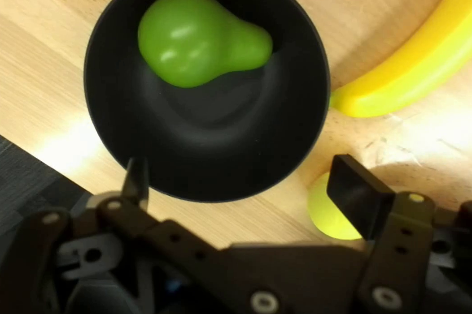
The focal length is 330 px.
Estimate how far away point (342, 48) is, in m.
0.254
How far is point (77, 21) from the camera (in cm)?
28.2
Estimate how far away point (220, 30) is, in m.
0.206
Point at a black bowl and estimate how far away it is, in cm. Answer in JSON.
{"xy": [215, 162], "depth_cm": 28.8}
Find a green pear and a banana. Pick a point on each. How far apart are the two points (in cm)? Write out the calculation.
Green pear: at (190, 42), depth ~ 20.3 cm
Banana: at (414, 69), depth ~ 22.1 cm
Offset across the image ~ 15.1 cm
Depth offset = 22.1 - 20.3 = 1.8 cm
Total distance = sqrt(offset across the image**2 + depth offset**2) = sqrt(15.1**2 + 1.8**2) = 15.2 cm
